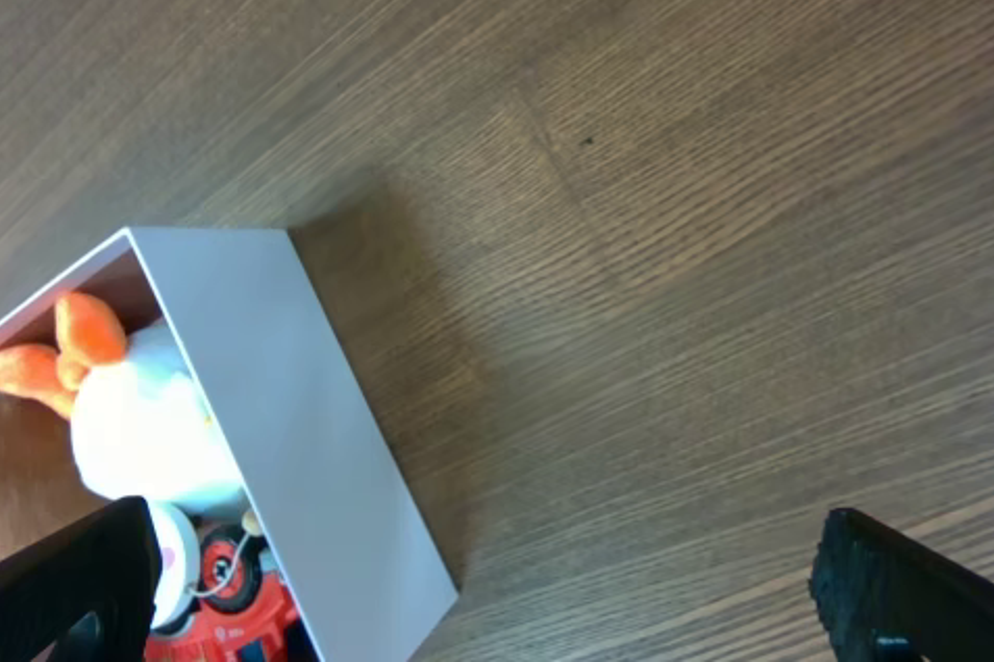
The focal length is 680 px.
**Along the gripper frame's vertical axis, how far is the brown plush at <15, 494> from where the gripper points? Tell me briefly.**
The gripper should go 5.2 inches down.

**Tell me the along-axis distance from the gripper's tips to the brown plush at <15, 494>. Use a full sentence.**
The axial distance from the jaws to the brown plush at <15, 494> is 6.0 inches.

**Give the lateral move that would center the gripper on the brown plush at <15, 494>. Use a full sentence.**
With respect to the gripper tips, the lateral displacement of the brown plush at <15, 494> is 8.2 inches left.

